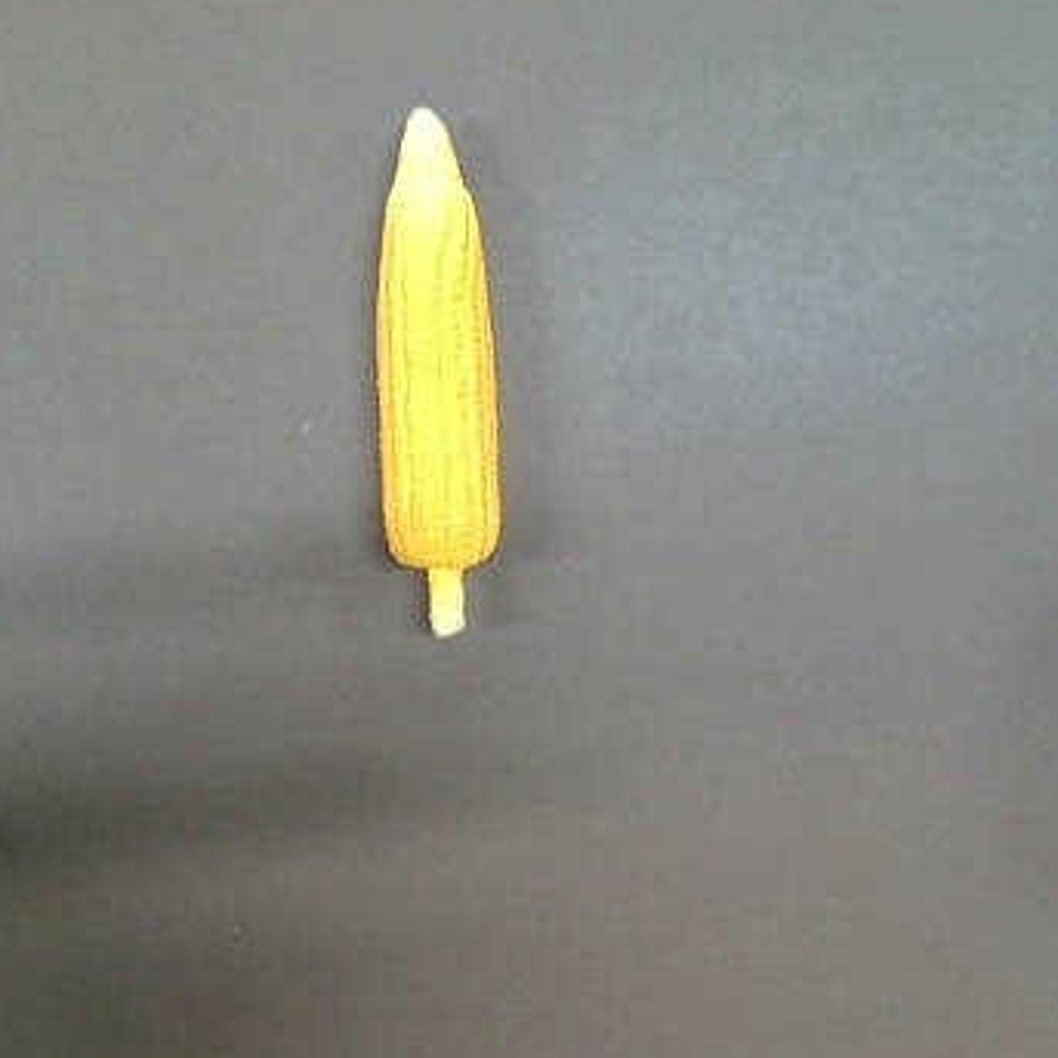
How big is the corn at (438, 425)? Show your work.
Actual span ≈ 20.4 cm
Edge pixels: (427, 112), (446, 633)
Span in pixels = √((446 − 427)² + (633 − 112)²) = 521 px
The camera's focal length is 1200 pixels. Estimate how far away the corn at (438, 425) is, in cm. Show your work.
Depth = focal length × actual span ÷ span in pixels = 1200 × 20.4 ÷ 521 = 47.0 cm
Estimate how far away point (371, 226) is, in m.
0.500
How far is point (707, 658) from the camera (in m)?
0.545
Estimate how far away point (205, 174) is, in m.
0.495
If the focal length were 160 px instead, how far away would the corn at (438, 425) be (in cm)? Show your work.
Depth = focal length × actual span ÷ span in pixels = 160 × 20.4 ÷ 521 = 6.3 cm
